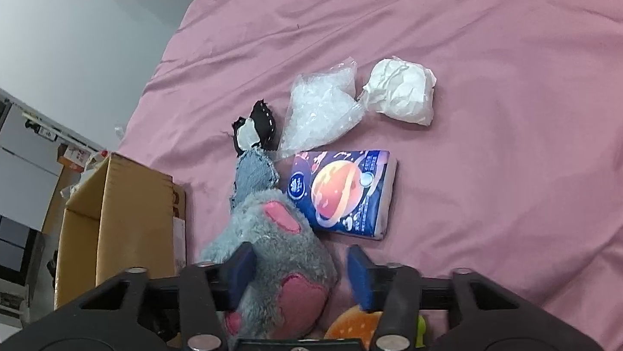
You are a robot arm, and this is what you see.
The box located at (124, 218) lies, in relation to the tissue pack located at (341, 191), on the left side of it in the image.
The depth of the plush toy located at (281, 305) relative to the box located at (124, 218), from the camera's perspective: closer.
In the photo, the plush toy appears, relative to the box located at (124, 218), more to the right.
the on-screen vertical direction for getting the tissue pack to the plush toy is down
Looking at the image, the plush toy is positioned relative to the box located at (124, 218) in this vertical direction: down.
